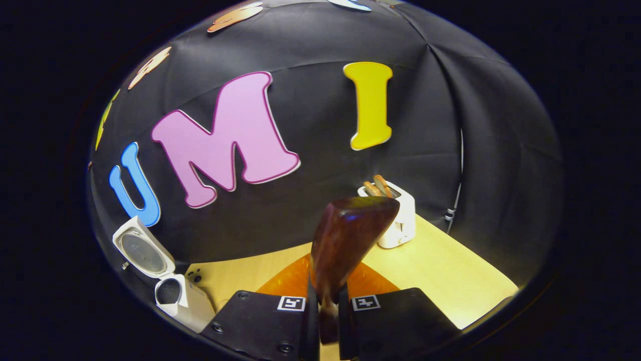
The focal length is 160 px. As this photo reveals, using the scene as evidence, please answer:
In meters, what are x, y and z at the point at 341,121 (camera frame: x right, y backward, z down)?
(0.052, -0.388, -0.191)

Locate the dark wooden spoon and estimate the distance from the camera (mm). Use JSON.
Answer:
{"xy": [348, 235], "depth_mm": 61}

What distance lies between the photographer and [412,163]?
0.500 m

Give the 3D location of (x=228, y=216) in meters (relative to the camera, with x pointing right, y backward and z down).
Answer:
(-0.283, -0.423, 0.106)

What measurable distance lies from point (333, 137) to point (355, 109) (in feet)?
0.356

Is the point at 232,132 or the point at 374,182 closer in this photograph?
the point at 232,132

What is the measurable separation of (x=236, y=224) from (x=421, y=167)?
67.5 centimetres

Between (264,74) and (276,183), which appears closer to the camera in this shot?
(264,74)

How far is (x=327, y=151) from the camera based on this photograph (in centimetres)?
42.2

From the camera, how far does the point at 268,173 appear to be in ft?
1.272

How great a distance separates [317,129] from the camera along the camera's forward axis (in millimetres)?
380

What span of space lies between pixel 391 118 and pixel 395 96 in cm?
8.9

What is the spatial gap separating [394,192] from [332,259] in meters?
0.451

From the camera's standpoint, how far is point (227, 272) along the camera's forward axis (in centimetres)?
48.4

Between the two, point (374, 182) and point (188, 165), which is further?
point (374, 182)

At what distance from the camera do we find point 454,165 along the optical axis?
469mm

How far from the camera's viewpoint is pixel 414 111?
0.413 metres

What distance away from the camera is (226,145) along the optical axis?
12.54 inches

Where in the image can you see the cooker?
(178, 298)
